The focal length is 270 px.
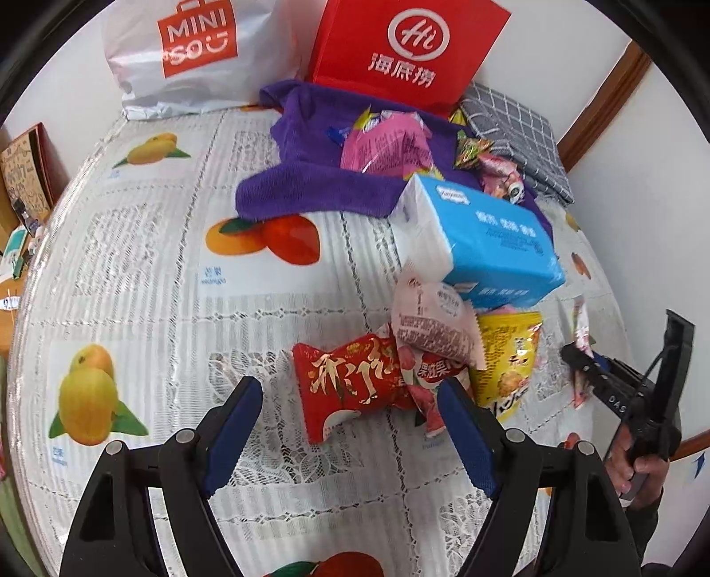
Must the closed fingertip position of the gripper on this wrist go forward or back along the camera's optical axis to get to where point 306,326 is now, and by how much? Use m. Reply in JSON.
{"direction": "forward", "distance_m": 0.035}

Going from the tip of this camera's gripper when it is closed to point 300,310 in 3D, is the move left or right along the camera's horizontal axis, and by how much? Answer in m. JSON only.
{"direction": "left", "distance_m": 0.031}

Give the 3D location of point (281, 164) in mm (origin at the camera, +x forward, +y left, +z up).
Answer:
(177, 51, 107)

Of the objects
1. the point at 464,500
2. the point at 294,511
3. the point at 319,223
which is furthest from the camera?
the point at 319,223

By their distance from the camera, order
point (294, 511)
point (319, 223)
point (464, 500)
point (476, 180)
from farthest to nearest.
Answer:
point (476, 180), point (319, 223), point (464, 500), point (294, 511)

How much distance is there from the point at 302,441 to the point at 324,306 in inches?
3.32

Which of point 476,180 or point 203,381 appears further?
point 476,180

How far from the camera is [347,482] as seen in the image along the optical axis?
13.0 centimetres

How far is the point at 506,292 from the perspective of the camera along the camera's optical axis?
196 mm

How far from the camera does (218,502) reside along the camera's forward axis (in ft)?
0.347

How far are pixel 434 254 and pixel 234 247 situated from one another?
0.442 feet

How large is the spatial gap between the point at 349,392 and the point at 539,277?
0.178 meters

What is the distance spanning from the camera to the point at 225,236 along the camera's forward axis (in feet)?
0.574

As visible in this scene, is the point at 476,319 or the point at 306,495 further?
the point at 476,319

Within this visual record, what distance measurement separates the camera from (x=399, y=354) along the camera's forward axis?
0.473ft

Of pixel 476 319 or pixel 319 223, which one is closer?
pixel 476 319

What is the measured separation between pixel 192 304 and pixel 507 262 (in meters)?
0.211

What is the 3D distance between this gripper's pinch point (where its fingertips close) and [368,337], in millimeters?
31

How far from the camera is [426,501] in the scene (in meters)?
0.135

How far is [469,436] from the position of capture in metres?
0.079

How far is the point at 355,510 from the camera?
124 mm

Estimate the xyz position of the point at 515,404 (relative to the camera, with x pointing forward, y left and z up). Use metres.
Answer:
(0.155, -0.115, -0.066)

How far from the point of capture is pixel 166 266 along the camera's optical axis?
0.153 m

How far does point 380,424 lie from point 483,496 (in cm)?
10.3

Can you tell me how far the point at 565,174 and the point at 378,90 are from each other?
49.6 centimetres

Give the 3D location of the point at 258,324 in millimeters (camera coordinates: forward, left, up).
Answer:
(157, 54, -10)

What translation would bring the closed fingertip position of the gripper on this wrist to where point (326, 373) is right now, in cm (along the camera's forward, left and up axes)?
(0.8, 1.2, 0.1)
